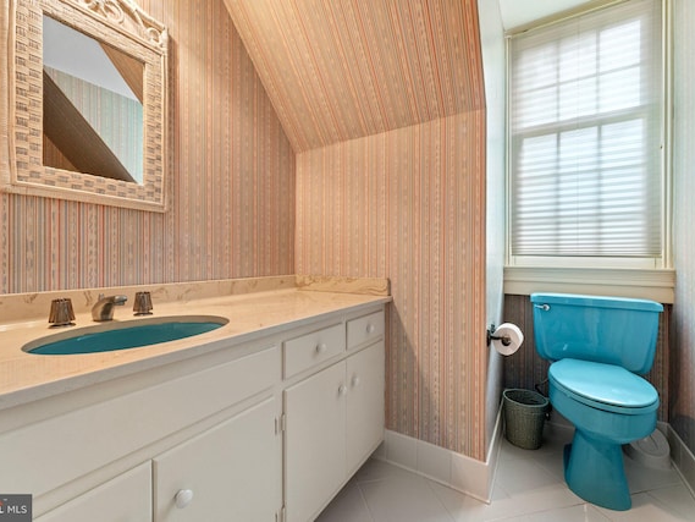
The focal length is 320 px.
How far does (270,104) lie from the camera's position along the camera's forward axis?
5.69 feet

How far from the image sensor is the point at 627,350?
63.9 inches

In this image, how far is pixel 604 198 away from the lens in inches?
74.8

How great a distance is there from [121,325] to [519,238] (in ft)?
7.13

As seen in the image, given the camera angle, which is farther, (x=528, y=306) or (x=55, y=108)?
(x=528, y=306)

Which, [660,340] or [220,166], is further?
[660,340]

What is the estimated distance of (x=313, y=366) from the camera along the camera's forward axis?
1097 millimetres

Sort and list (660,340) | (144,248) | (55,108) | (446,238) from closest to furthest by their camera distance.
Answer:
(55,108)
(144,248)
(446,238)
(660,340)

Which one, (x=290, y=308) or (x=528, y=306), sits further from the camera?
(x=528, y=306)

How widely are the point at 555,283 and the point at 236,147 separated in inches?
76.8

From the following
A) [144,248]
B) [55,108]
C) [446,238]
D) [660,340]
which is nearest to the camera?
[55,108]

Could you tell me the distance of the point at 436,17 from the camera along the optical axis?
4.03 ft

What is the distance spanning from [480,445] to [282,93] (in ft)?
6.35

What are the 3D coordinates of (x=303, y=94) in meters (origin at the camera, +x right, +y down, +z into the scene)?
(-0.23, -0.86, 1.65)

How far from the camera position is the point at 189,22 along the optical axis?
1.37 meters

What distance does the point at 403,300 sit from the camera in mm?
1564

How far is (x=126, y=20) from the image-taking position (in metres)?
1.17

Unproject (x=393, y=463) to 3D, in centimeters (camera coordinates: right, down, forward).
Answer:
(23, 100, 158)

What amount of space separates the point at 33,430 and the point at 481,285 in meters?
1.39

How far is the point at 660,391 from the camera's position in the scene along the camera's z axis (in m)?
1.77

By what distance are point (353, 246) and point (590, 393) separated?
3.89ft

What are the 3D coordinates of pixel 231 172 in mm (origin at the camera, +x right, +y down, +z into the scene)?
(-566, -426, 1534)

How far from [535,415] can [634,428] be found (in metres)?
0.52
